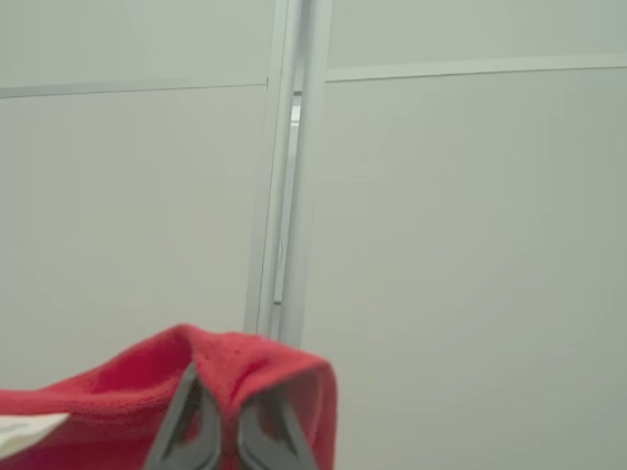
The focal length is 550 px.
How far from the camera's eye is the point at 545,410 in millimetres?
664

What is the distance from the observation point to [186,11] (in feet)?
2.842

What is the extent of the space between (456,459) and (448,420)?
4.7 cm

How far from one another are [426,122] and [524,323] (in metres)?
0.285

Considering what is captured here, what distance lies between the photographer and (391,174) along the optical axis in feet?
2.529

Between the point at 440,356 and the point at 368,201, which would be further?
the point at 368,201

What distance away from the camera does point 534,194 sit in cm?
73.7

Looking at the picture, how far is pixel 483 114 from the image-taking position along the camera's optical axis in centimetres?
77.1

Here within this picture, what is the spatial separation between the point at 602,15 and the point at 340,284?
0.452 m

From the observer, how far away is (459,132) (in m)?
0.769

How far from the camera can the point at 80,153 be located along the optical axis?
84.2 centimetres

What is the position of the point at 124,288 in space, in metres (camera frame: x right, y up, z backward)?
(-0.275, -0.075, -0.778)

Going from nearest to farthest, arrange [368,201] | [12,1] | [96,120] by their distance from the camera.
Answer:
[368,201] → [96,120] → [12,1]

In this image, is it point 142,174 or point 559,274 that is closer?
point 559,274

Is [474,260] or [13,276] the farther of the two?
[13,276]

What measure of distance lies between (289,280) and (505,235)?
27.2cm

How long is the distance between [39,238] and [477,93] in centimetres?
65.5

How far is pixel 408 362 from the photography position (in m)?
0.706

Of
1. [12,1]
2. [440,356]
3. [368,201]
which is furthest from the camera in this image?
[12,1]

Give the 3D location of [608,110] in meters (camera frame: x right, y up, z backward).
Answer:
(0.346, 0.144, -0.748)

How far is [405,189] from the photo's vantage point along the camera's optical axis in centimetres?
76.2

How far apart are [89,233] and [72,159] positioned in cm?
12.5

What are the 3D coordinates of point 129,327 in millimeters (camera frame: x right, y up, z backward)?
(-264, -130, -760)
